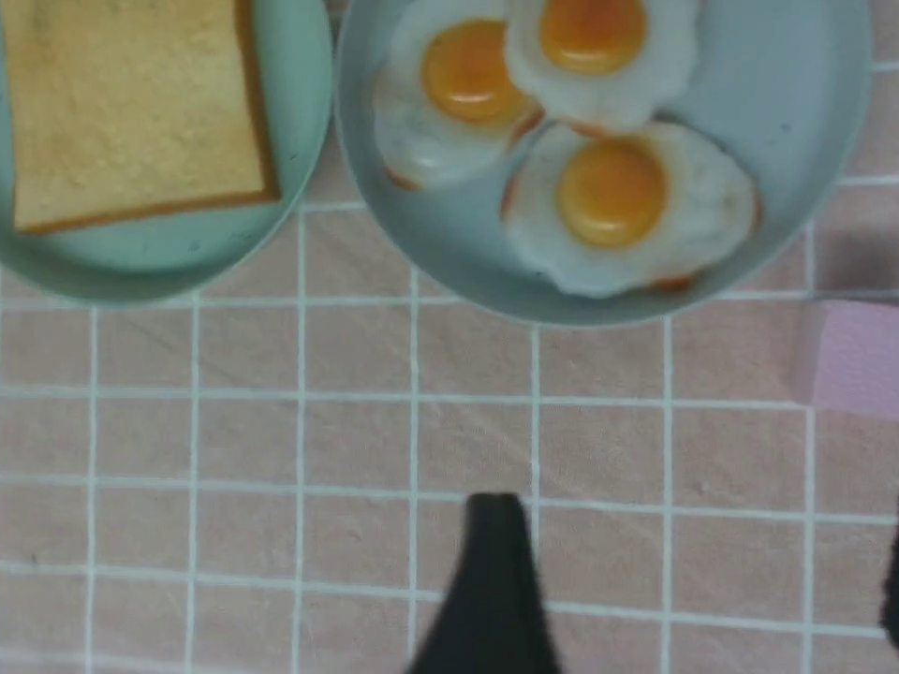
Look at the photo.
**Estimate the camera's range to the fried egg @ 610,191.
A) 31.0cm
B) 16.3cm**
A)

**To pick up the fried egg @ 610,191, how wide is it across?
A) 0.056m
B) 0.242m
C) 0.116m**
A)

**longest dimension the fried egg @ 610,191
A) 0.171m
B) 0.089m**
B)

